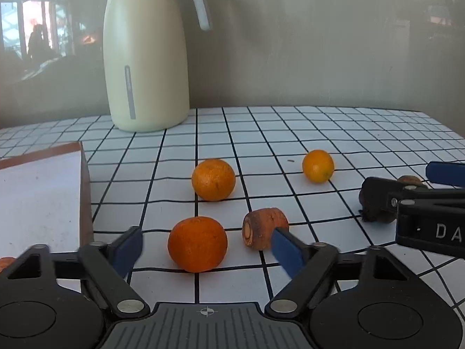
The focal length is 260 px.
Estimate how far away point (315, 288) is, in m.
0.067
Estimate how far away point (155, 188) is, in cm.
26.1
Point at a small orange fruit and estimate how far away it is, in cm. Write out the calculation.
Pixel: (319, 167)
Edges: (318, 149), (318, 183)
Size in pixels = 183 - 149 = 34 px
Physical size ~ 3.4 cm
Depth = focal length * physical size / size in pixels = 260 * 3.4 / 34 = 26.0 cm
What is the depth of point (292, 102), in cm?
51.7
